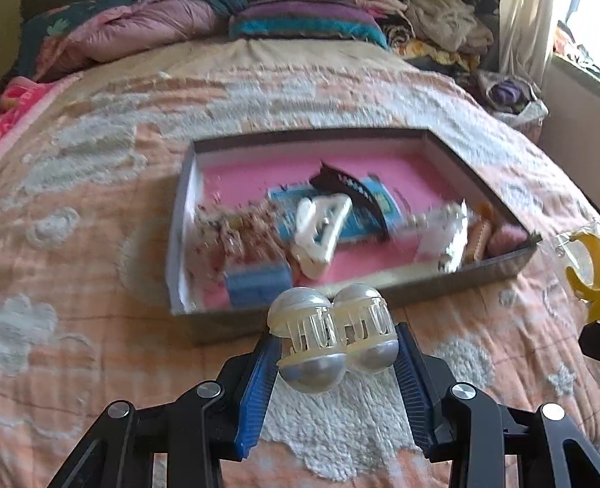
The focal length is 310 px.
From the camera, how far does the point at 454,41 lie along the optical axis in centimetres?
127.7

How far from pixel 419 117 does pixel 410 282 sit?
422 millimetres

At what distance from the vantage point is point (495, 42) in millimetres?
1276

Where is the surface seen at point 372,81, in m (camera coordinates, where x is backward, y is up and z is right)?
(-0.628, 0.372, 0.155)

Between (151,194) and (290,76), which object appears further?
(290,76)

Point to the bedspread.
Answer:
(97, 218)

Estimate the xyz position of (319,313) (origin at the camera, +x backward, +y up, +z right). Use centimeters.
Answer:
(-10.2, -2.3, 0.6)

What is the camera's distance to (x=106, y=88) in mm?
581

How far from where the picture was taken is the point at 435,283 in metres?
0.207

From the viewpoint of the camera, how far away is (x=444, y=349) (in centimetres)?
20.5

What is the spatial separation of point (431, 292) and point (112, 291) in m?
0.256

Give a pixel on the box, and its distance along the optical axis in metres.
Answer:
(475, 182), 0.302 metres

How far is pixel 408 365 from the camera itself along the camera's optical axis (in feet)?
0.293

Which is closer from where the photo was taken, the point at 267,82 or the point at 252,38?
the point at 267,82

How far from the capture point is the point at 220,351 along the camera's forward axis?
197 millimetres

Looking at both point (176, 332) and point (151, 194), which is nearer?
point (176, 332)

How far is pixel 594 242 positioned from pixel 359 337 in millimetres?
136

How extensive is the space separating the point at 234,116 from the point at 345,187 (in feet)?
0.843

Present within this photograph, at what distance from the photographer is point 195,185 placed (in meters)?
0.313
